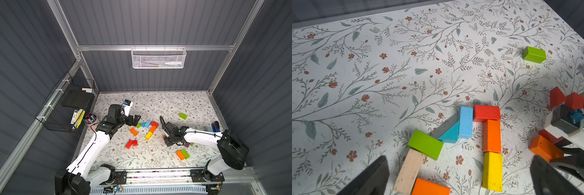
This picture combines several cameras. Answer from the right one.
Query: 70mm: is the tan brick seen at x=409, y=171 wider than that? Yes or no?
Result: no
Query: Identify the one closer to the camera: the tan brick seen at x=409, y=171 or the tabletop seen at x=363, y=76.
Result: tan brick
